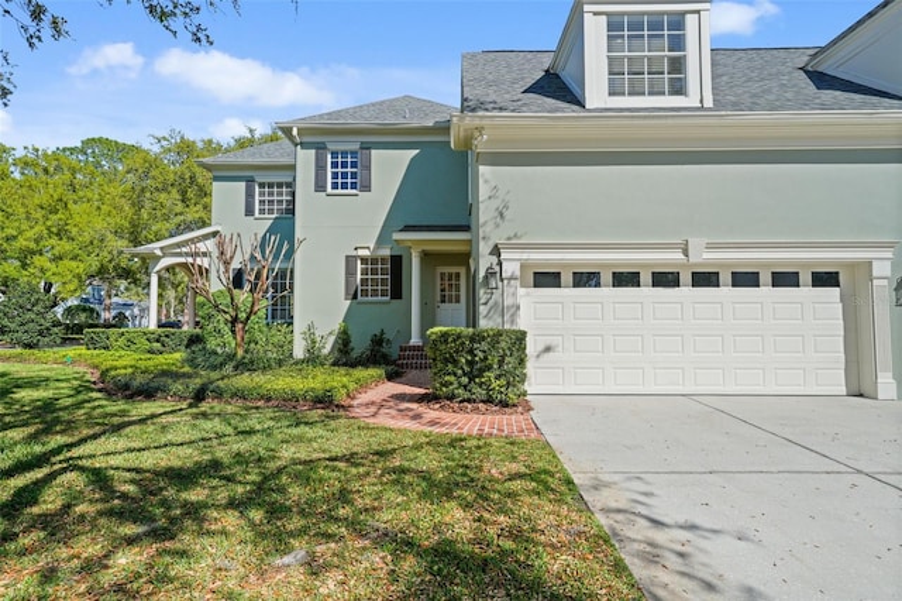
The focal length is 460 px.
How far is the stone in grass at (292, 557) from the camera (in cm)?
261.7
